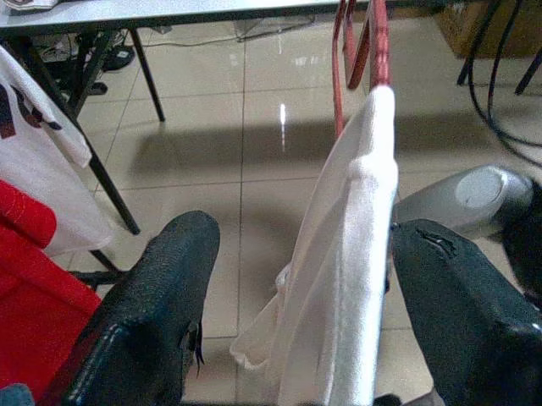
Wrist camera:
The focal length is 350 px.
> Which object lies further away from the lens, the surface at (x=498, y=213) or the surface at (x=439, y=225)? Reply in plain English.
I think the surface at (x=498, y=213).
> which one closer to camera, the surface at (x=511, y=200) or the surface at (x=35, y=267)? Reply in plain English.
Closer: the surface at (x=511, y=200)
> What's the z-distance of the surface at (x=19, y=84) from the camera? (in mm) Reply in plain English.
It's about 517 mm away.
